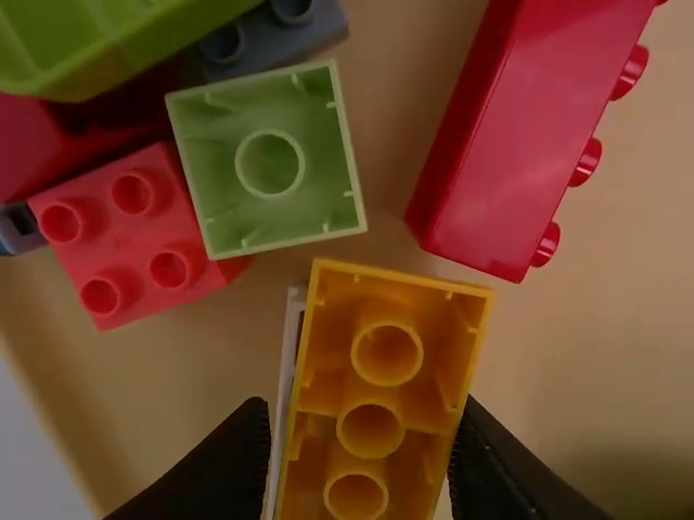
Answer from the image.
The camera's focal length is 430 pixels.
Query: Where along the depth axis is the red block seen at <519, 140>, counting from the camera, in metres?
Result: It's about 0.071 m away.
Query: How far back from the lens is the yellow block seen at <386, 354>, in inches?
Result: I'd estimate 3.3 in.
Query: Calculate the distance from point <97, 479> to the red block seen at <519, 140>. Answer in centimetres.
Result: Roughly 14.1 cm in a straight line.
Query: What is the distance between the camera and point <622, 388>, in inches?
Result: It's roughly 4.6 in from the lens.
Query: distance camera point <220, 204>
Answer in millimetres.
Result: About 86 mm from the camera.
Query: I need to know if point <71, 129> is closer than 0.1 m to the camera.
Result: yes
